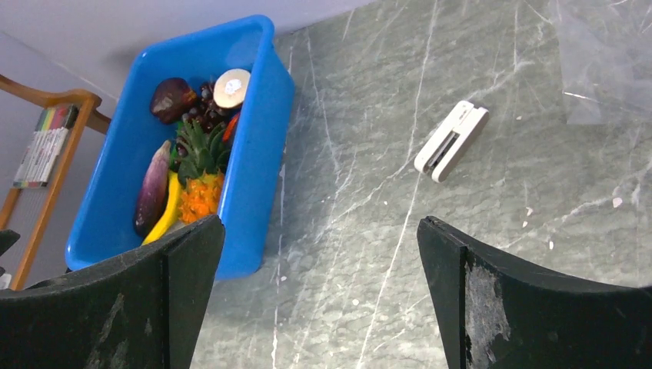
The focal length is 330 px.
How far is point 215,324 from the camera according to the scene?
19.38 inches

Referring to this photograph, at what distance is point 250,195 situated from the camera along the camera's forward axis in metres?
0.442

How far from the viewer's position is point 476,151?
0.410 meters

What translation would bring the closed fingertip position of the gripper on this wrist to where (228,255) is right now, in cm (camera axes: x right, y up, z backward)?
(-12.0, -7.0, -25.7)

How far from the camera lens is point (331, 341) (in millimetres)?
412

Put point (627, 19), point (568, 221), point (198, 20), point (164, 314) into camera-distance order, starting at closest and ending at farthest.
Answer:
point (164, 314) < point (568, 221) < point (627, 19) < point (198, 20)

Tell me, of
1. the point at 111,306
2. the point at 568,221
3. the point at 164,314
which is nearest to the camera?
the point at 111,306

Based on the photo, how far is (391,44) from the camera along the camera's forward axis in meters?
0.518

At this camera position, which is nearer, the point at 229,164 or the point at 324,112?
the point at 229,164

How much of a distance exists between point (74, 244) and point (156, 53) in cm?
33.8

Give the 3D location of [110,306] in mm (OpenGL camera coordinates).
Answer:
(-50, -28, -75)

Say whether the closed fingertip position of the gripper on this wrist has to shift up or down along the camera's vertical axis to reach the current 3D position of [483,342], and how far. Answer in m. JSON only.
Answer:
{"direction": "down", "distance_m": 0.023}

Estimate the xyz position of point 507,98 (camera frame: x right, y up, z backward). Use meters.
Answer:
(0.219, 0.105, -0.415)

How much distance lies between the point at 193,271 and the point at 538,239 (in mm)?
358

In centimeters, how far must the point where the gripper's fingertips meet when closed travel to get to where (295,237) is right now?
34.1

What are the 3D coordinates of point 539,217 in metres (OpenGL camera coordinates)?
(0.225, -0.037, -0.359)

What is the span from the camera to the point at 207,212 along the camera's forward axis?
17.21 inches

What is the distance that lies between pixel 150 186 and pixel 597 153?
627 millimetres

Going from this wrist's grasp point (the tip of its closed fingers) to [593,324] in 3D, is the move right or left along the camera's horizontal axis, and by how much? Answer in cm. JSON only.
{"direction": "right", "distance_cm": 4.8}

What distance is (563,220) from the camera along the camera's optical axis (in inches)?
13.72

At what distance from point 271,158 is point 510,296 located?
1.484ft

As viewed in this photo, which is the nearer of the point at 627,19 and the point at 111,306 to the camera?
the point at 111,306

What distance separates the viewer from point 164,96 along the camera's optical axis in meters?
0.578

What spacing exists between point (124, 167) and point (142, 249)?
0.543 metres

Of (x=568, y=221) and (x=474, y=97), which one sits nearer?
(x=568, y=221)

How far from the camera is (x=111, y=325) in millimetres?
75

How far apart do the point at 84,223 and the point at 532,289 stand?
61.6cm
